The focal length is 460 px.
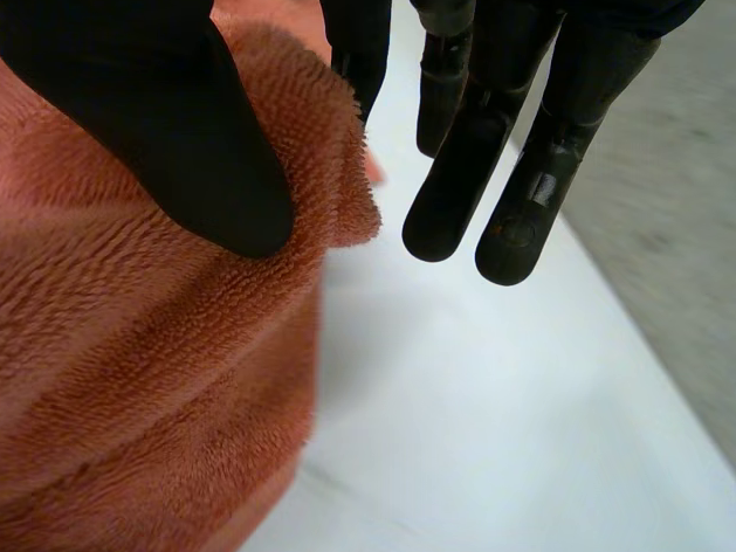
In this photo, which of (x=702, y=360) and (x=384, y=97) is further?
(x=702, y=360)

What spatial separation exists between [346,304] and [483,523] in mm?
129

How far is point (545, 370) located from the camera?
34.7cm

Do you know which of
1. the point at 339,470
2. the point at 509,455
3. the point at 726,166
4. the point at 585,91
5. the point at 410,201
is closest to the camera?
the point at 585,91

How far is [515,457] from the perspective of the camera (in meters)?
0.270

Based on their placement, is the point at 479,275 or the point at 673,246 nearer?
the point at 479,275

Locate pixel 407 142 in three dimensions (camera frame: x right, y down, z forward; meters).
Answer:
(0.034, -0.115, 0.395)

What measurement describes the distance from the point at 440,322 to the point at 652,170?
15.65 inches

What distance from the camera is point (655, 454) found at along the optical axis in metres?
0.399

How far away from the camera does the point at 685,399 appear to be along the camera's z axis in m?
0.535

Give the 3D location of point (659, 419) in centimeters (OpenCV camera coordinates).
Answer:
(28.5, 14.0, 45.0)

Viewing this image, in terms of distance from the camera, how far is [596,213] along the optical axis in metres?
0.572

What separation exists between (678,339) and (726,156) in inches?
8.17

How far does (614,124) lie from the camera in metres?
0.546

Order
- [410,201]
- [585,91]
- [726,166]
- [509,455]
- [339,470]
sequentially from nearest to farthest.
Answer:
[585,91]
[339,470]
[509,455]
[410,201]
[726,166]

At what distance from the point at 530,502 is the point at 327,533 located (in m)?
0.137

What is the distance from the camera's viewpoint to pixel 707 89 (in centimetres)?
48.6

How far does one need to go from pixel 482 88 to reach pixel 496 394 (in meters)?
0.215

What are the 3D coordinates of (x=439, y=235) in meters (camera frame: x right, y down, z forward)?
(0.019, -0.011, 0.125)

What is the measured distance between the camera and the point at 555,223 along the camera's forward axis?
56.0 centimetres

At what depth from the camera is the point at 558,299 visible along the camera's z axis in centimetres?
43.4

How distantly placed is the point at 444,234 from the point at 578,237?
0.527 metres

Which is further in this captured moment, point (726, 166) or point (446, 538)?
point (726, 166)
